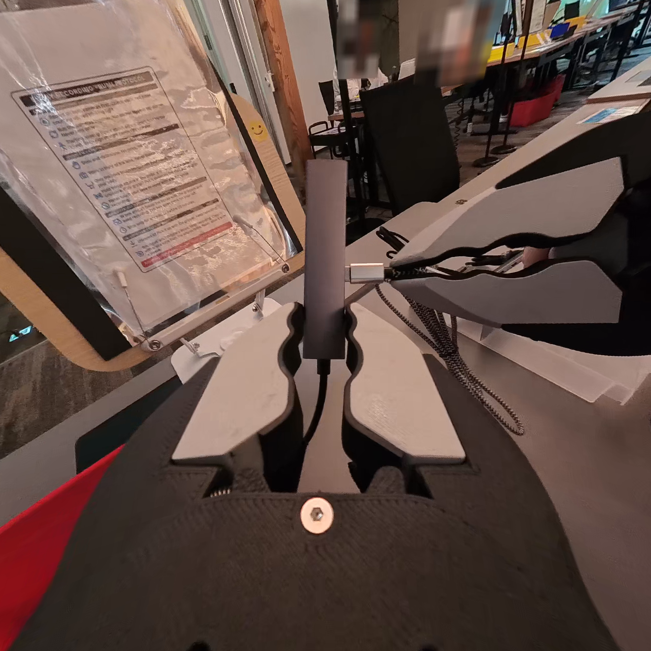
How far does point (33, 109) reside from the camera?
9.87 inches

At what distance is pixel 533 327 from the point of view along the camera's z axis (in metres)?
0.120

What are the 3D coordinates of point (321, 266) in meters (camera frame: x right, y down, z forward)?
(-0.002, -0.030, 0.138)

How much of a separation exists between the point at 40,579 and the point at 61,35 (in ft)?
1.684

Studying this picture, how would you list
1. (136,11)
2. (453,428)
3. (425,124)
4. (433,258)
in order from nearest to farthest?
(453,428), (433,258), (136,11), (425,124)

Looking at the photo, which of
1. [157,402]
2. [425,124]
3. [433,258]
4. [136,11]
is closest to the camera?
[433,258]

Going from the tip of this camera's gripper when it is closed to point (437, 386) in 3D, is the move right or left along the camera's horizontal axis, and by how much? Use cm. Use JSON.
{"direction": "right", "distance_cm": 3.4}

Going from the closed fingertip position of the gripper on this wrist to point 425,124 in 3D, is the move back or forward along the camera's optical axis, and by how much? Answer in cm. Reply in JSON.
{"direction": "forward", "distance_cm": 80.7}

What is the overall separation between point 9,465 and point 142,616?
1.984 ft

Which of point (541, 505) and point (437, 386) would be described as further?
point (437, 386)

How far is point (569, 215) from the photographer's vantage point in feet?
0.360

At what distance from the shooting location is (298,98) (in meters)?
2.522

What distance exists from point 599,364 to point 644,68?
227.4 cm

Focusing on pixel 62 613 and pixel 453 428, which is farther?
pixel 453 428

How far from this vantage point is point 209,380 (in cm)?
8.4

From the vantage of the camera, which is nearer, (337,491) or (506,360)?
(337,491)

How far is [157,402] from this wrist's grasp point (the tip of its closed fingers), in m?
0.422

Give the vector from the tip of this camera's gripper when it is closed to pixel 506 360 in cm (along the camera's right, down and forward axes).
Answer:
(24.4, 5.7, 22.4)

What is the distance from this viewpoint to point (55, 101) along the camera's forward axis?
25.7cm

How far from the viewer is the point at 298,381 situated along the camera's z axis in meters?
0.415

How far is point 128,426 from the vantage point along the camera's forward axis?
0.417 metres

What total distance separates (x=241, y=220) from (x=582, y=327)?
359mm

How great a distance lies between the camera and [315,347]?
0.454 feet

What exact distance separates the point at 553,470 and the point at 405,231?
57.1 centimetres

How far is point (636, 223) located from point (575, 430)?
27.8 cm

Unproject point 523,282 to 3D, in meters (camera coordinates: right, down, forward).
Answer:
(0.086, -0.018, 0.118)

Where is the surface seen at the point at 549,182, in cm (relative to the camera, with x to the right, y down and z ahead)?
(9.1, -5.8, 11.1)
